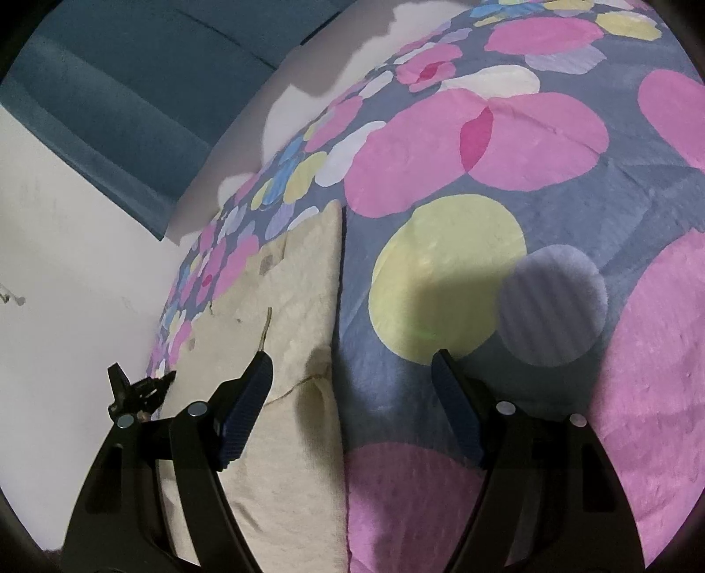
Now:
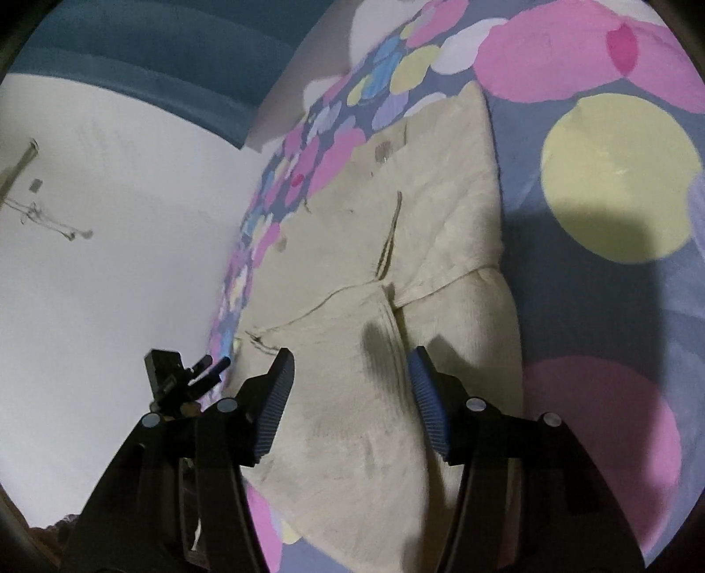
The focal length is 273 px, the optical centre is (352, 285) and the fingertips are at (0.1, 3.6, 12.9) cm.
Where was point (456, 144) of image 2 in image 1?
[311, 265]
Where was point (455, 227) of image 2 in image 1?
[297, 345]
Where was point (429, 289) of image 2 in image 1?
[278, 394]
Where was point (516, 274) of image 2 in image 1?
[341, 381]
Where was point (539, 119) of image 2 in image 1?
[379, 234]
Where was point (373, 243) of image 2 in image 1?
[249, 353]
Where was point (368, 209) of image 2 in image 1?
[249, 321]
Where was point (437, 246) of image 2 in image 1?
[285, 360]
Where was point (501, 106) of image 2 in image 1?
[355, 221]
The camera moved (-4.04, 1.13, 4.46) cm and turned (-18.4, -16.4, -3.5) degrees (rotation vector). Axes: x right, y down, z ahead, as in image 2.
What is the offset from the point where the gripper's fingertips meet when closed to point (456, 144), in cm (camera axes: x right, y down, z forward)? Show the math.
Match in image 1: (311, 265)
Lens distortion: too large to triangulate
Depth ≈ 16.0 cm
Right of the camera ≈ 7.2 cm
Down from the camera ≈ -9.7 cm
Offset = (right, down, depth) - fingertips = (7.2, -9.7, 16.0) - (0.1, 3.6, 12.9) = (7.1, -13.3, 3.1) cm
Between the fingers? no
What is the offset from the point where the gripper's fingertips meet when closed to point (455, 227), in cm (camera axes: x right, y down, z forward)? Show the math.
Match in image 1: (297, 345)
Lens distortion: too large to triangulate
Depth ≈ 13.3 cm
Right of the camera ≈ 5.4 cm
Down from the camera ≈ -3.0 cm
Offset = (right, down, depth) - fingertips = (5.4, -3.0, 13.3) - (0.1, 3.6, 12.9) = (5.3, -6.6, 0.4) cm
Between the fingers? no
